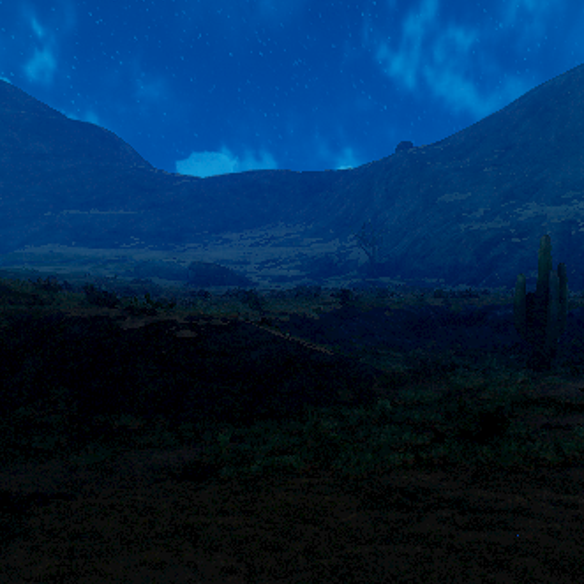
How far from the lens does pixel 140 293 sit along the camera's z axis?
1462 inches

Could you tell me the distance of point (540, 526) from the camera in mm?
3237

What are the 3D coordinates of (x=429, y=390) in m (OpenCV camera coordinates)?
(2.86, 2.08, 11.40)

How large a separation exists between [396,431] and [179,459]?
9.03 feet

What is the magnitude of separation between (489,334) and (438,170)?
63209 mm

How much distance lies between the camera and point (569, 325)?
24.4m

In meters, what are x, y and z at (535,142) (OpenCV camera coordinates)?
(33.06, -19.45, 80.24)

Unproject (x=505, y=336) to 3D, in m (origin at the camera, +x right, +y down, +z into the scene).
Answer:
(9.24, 2.00, 24.08)

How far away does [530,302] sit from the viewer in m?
18.4

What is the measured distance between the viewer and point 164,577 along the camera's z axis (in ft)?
9.26

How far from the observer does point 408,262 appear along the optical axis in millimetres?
62609

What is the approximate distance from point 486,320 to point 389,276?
125 ft

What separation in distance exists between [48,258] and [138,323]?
226 ft

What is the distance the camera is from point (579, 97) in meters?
82.8

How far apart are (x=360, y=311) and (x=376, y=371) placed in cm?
1158

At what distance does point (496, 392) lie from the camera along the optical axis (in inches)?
397

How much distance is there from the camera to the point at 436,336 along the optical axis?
24.0m
